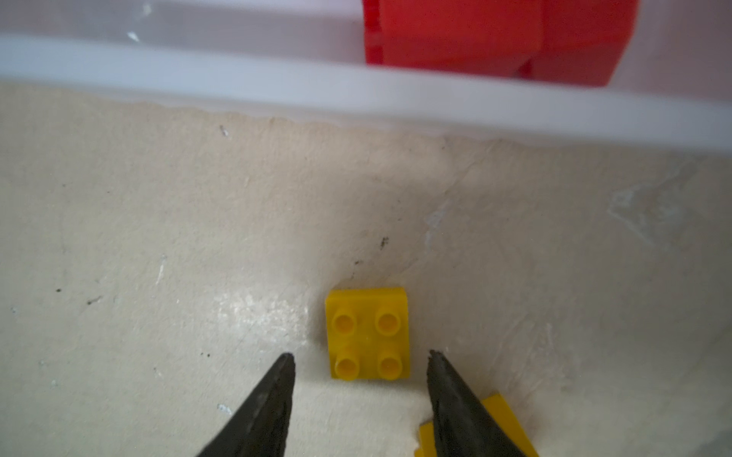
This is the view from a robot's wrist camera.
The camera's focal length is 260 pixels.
Relative to the camera, is pixel (413, 419) farther off than pixel (579, 49)? (Y/N)
Y
What is the distance between pixel (413, 419) and pixel (406, 169), measured point to point (cm)? Round it. Tell me briefly.
Straight line: 11 cm.
Could you check if pixel (630, 412) is closer to the camera than 27 cm? (Y/N)
Y
